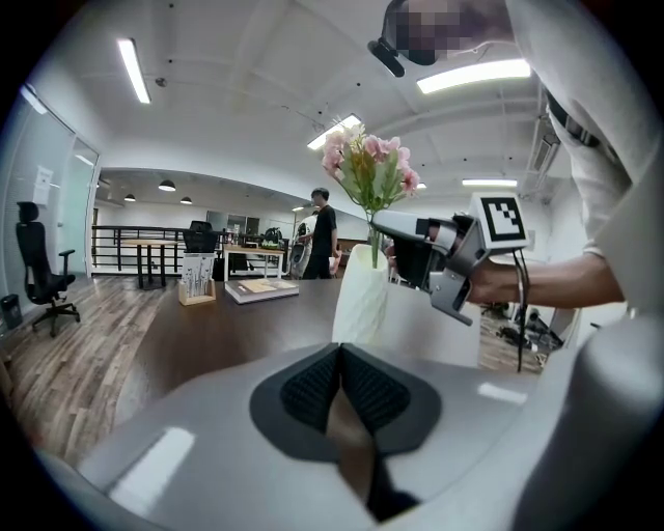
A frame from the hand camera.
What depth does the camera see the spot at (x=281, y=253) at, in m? 2.58
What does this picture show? A person wearing a gripper device on their hand is handling pink flowers in a white vase on a dark table in an office-like room.
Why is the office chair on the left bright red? The office chair on the left is black, not red.
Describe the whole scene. A wide-angle view from a gripper shows a dark table with a white vase of pink flowers, a book and a small wooden-based holder on it. A person on the right reaches toward the flowers with a hand-mounted gripper that carries a black-and-white square marker. Behind them is a bright room with a wood-look floor, a black office chair on the left and someone in dark clothes standing in the background.
